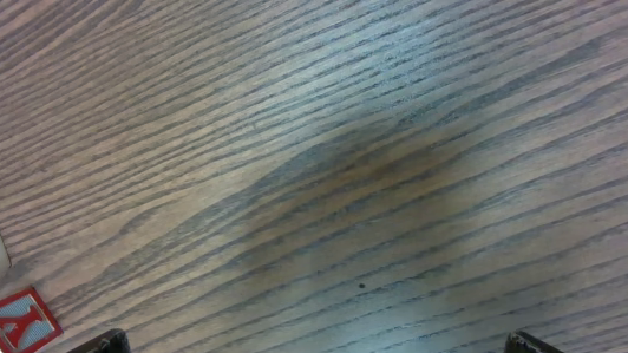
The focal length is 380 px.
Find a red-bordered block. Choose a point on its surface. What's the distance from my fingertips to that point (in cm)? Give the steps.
Where the fingertips would meet: at (313, 351), depth ≈ 9.5 cm
Red-bordered block: at (23, 326), depth ≈ 18.2 cm
Ahead = object depth - fingertip depth = 18.2 - 9.5 = 8.7 cm
Right of the fingertips ≈ -14.0 cm
Down from the fingertips ≈ 2.1 cm
Total distance = √(ahead² + right² + down²) = √(8.7² + (-14.0)² + 2.1²) = 16.6 cm
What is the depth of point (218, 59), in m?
0.16
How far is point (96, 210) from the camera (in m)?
0.18
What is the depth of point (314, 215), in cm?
16.4
